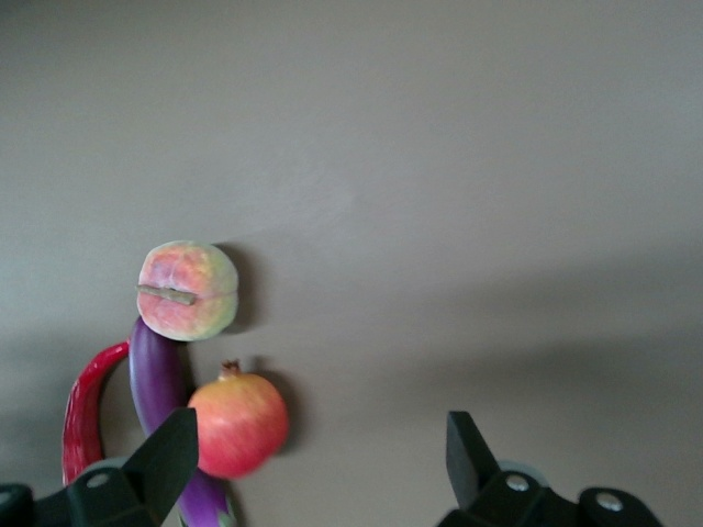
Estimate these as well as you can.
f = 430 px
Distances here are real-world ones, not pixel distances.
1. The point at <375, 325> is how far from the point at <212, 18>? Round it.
11 inches
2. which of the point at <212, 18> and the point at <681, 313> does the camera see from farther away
The point at <212, 18>
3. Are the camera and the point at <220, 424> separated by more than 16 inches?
No
